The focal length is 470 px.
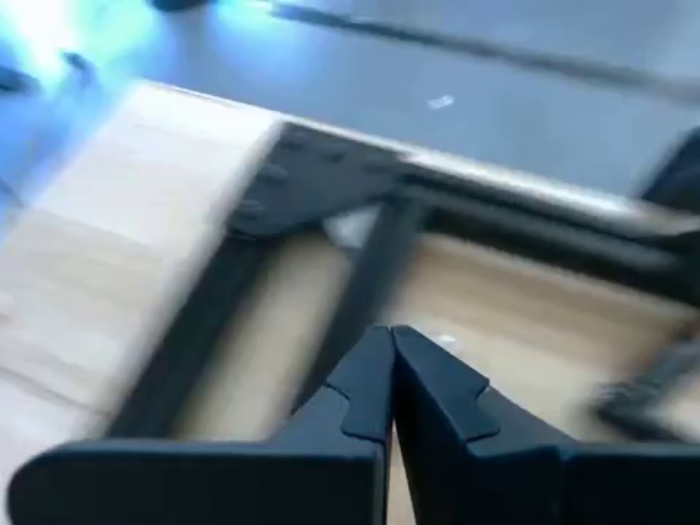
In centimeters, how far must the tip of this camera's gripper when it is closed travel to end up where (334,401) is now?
4.3

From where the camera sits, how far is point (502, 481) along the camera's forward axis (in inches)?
1.94

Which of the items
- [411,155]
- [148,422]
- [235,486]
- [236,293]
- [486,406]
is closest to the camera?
[235,486]

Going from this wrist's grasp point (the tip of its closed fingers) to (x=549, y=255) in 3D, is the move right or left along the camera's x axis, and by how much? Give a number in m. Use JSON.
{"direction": "right", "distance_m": 0.072}

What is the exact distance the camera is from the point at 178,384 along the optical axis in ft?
0.559

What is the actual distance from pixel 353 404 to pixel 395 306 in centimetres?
13.0

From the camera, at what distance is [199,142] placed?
0.810 feet

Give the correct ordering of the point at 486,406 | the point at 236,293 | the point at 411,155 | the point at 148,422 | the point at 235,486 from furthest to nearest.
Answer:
the point at 411,155 > the point at 236,293 > the point at 148,422 > the point at 486,406 > the point at 235,486

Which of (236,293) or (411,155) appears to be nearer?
(236,293)

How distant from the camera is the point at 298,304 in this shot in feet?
0.642

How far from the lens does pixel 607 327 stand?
186 millimetres

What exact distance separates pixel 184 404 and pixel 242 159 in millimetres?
123

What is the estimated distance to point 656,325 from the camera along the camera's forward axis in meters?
0.185

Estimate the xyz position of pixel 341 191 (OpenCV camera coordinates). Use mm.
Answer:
(-3, -30, 198)

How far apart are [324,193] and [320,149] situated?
2.4 centimetres

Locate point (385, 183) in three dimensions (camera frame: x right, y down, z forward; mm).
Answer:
(15, -34, 200)

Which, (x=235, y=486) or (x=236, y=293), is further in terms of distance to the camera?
(x=236, y=293)

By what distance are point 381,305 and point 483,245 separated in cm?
5.7

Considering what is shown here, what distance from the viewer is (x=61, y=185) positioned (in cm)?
23.6

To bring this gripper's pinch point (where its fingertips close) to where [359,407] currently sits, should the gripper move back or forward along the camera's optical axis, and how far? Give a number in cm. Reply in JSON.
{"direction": "back", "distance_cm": 4.3}

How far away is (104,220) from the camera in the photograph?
224 millimetres

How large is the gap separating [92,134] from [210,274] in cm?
13.2

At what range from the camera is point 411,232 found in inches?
7.65

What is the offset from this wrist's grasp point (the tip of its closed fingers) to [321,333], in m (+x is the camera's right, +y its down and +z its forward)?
(-0.021, 0.006, 0.064)

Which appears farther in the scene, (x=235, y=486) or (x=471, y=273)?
(x=471, y=273)

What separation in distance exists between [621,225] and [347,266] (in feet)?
0.368

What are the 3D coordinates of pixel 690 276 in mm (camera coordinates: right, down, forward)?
(128, 5, 175)
